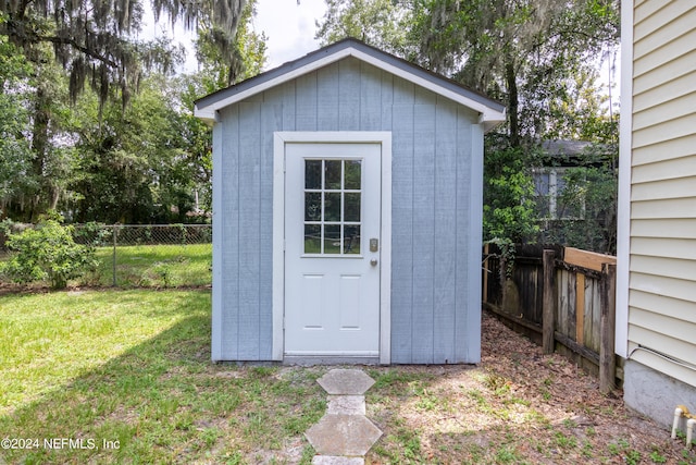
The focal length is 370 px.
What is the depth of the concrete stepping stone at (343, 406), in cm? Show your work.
Opposite edges: (326, 405), (366, 405)
Actual size: about 28.1 cm
Size in the image = 366 - 326 = 40 px
Distance from the camera = focal length * actual size / size in the image = 370 * 28.1 / 40 = 259.9 cm
